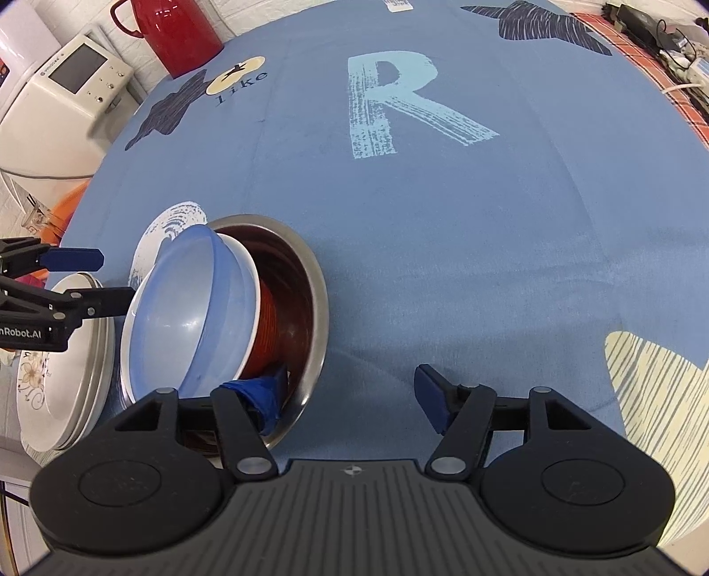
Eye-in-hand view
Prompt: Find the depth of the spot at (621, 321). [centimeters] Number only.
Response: 13.9

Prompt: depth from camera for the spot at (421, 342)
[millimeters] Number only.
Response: 170

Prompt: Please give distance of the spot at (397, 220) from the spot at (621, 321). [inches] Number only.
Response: 6.0

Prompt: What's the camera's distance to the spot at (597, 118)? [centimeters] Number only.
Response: 19.9

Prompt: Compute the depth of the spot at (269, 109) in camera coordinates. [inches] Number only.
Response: 12.5

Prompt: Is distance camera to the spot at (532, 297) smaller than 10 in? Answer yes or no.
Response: yes

